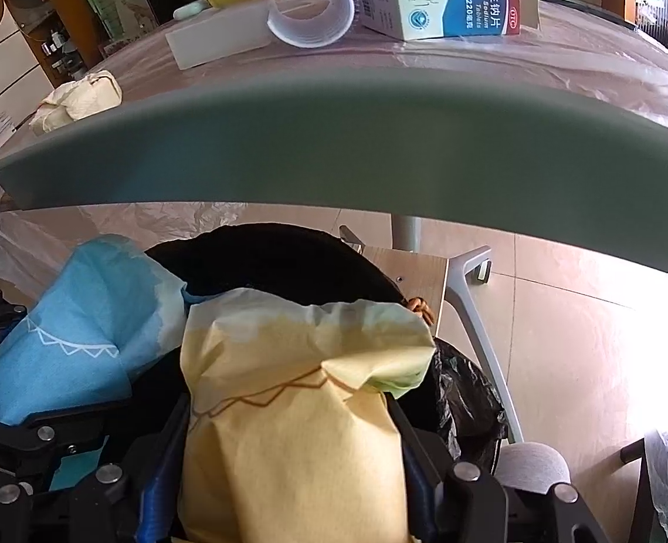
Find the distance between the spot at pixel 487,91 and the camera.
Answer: It's 6.3 centimetres away.
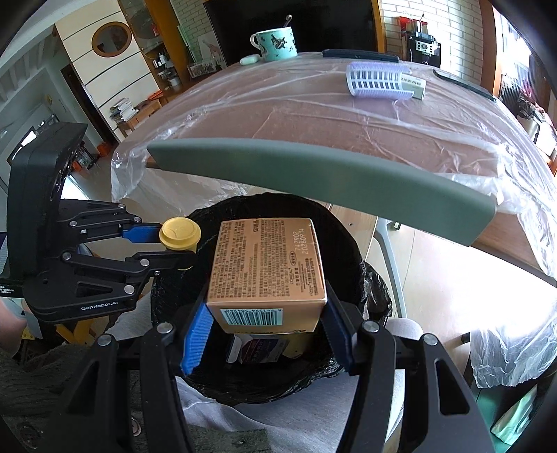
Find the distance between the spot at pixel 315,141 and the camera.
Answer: It's 15.0 centimetres away.
